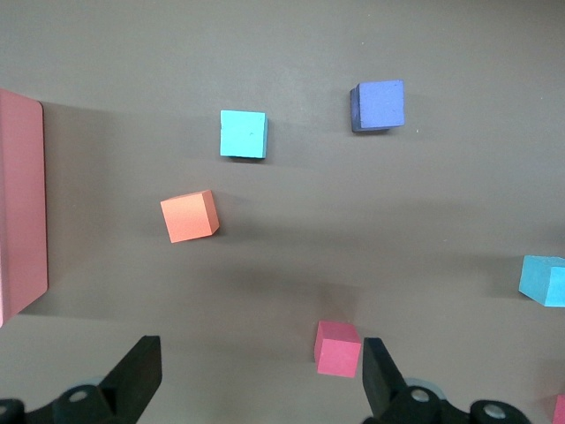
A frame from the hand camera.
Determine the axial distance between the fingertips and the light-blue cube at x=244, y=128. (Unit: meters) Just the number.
0.302
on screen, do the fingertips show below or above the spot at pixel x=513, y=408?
above
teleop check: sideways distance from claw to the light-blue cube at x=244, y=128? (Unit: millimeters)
left 45
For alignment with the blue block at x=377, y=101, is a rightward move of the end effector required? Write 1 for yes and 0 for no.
1
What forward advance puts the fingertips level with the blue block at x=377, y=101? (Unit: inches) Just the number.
11.8
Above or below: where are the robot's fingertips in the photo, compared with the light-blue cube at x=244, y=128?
below
